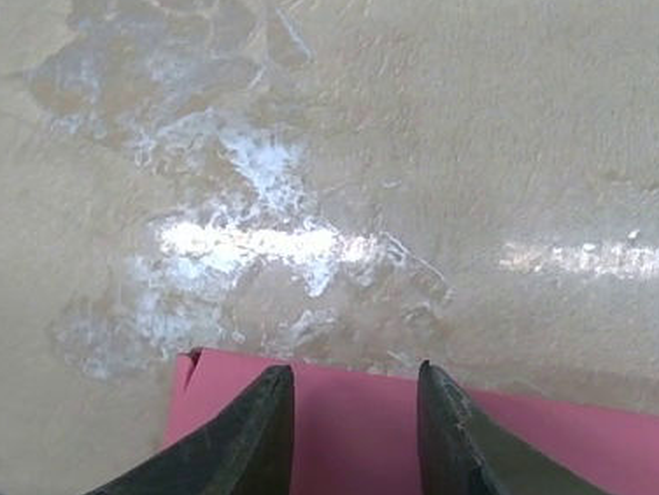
depth to the spot at (165, 413): 201 millimeters
3D dist the spot at (188, 244) to the spot at (530, 41): 111 millimeters
camera depth of the spot at (652, 272): 164 millimeters
